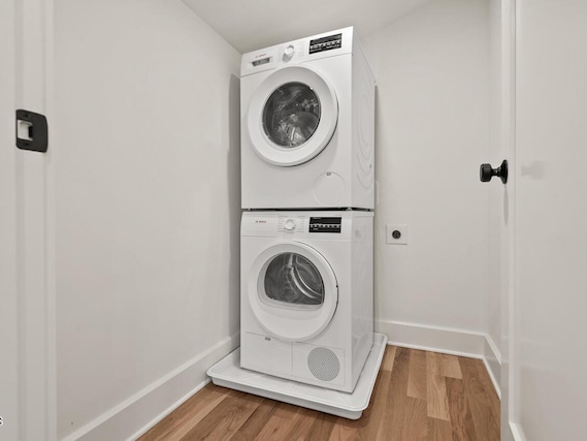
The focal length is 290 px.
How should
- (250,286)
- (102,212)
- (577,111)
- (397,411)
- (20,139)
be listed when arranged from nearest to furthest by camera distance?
(577,111) < (20,139) < (102,212) < (397,411) < (250,286)

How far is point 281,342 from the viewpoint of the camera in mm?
1440

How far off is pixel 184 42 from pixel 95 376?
4.75 feet

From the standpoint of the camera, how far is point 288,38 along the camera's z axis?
5.99ft

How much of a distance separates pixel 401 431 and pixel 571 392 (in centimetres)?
86

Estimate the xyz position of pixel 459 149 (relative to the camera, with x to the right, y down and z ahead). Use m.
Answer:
(0.99, -0.42, 1.73)

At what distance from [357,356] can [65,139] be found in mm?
1447

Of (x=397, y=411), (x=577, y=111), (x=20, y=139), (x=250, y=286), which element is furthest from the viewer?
(x=250, y=286)

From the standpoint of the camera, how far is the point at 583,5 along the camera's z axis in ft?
1.37

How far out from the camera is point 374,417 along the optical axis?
3.99 feet

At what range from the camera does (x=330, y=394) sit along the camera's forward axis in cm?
130

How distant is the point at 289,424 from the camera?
1193mm

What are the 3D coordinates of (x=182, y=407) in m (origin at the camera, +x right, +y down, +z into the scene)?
(-0.50, 0.84, 1.32)

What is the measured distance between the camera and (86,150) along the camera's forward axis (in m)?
1.00

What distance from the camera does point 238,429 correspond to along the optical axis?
117cm

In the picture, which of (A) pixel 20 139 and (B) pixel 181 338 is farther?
(B) pixel 181 338

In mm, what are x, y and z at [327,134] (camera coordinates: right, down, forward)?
(158, -393, 1342)

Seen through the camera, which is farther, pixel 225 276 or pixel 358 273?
pixel 225 276

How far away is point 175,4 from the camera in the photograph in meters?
1.37

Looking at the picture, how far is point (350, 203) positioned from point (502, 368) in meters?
0.80

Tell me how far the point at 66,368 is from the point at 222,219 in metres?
0.94

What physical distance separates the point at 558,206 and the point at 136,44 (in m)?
1.44
